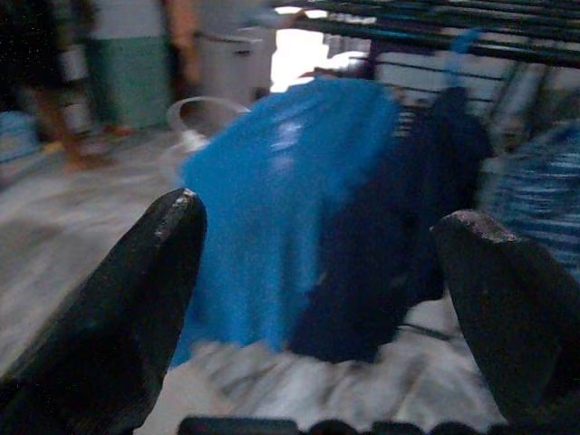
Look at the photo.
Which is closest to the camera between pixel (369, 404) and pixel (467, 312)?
pixel (467, 312)
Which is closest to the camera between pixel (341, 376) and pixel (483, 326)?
pixel (483, 326)
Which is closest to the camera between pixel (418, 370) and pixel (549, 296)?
pixel (549, 296)
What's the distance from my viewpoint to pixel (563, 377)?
approx. 6.3 centimetres
